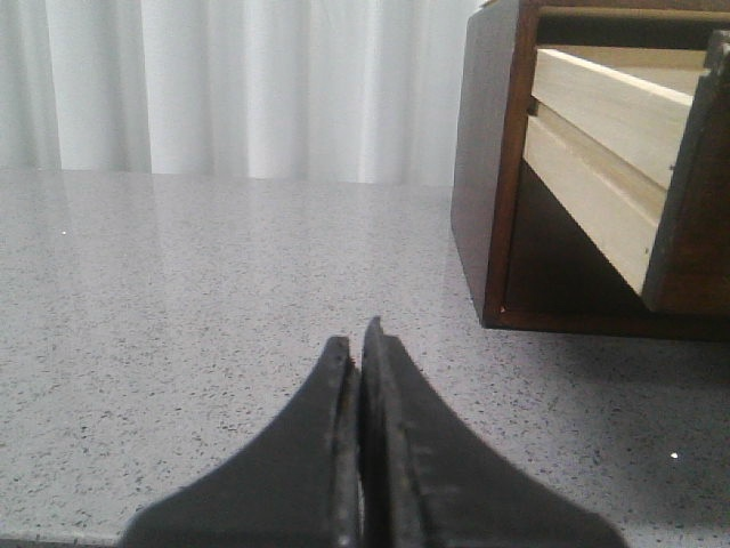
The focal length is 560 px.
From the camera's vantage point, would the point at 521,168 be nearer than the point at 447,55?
Yes

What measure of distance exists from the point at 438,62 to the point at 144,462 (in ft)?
2.072

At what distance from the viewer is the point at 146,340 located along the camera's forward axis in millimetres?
346

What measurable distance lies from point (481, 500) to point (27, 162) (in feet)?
2.993

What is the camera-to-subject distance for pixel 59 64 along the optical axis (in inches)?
29.55

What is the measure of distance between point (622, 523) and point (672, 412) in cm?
9.4

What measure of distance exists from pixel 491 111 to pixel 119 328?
0.931 feet

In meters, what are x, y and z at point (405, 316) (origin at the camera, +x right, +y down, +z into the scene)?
(0.027, 0.047, 0.389)

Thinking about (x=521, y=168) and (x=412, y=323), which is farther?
(x=412, y=323)

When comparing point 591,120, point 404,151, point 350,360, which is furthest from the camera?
point 404,151

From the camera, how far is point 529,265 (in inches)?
14.08

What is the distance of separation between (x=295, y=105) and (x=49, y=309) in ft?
1.523

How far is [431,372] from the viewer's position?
321mm

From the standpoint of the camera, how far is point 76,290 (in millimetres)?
414

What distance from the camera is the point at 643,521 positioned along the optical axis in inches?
8.79

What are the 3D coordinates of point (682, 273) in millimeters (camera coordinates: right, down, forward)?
(92, 7, 165)

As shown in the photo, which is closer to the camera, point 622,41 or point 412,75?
point 622,41

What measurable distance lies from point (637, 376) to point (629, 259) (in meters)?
0.165

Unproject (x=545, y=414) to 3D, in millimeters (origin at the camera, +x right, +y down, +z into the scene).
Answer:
(92, 85, 286)

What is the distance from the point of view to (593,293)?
0.360 metres

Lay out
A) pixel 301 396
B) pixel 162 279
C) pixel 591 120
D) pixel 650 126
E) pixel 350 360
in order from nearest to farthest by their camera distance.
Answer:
1. pixel 301 396
2. pixel 350 360
3. pixel 650 126
4. pixel 591 120
5. pixel 162 279

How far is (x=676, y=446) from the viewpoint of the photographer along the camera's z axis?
10.47 inches

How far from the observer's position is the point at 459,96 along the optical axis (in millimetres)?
761
